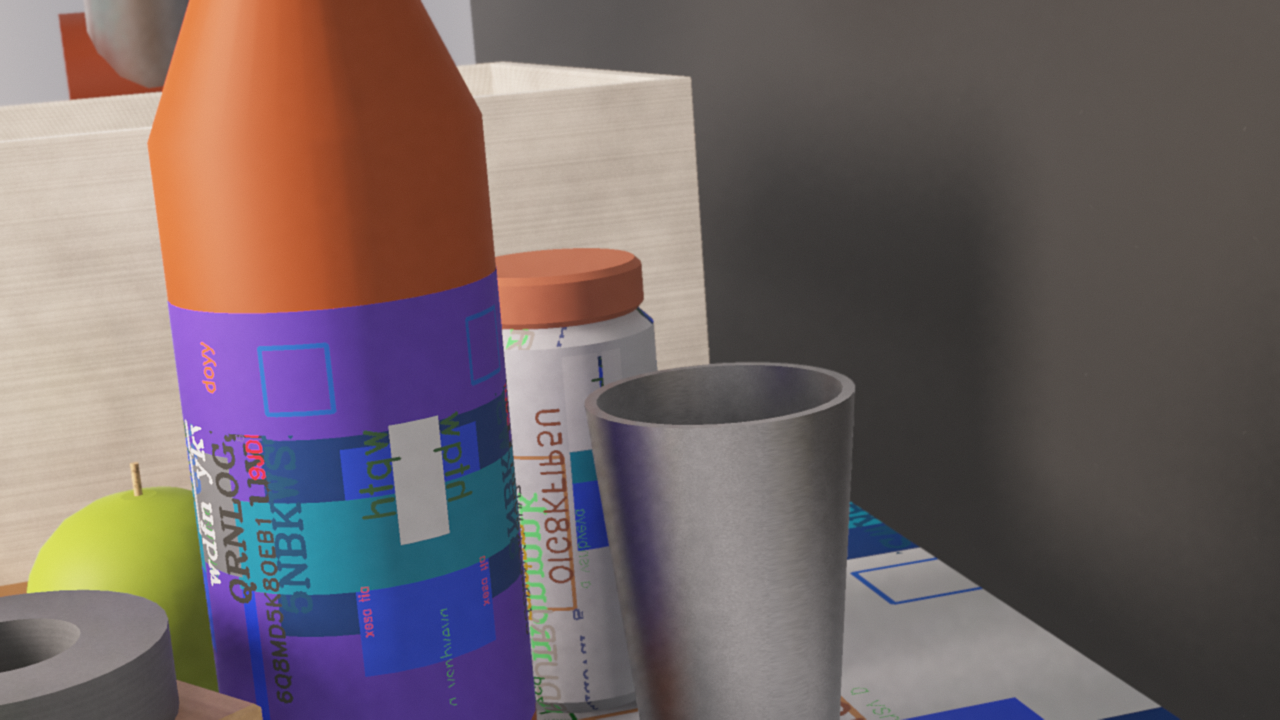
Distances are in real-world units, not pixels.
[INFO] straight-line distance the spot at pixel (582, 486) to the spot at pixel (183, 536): 12 cm
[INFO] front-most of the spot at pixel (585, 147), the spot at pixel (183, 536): The spot at pixel (183, 536)
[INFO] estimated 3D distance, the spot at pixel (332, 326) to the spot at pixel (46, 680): 9 cm
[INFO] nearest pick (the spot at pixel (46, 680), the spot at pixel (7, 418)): The spot at pixel (46, 680)
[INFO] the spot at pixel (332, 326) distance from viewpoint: 38 cm
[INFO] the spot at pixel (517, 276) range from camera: 50 cm
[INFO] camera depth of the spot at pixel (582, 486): 51 cm
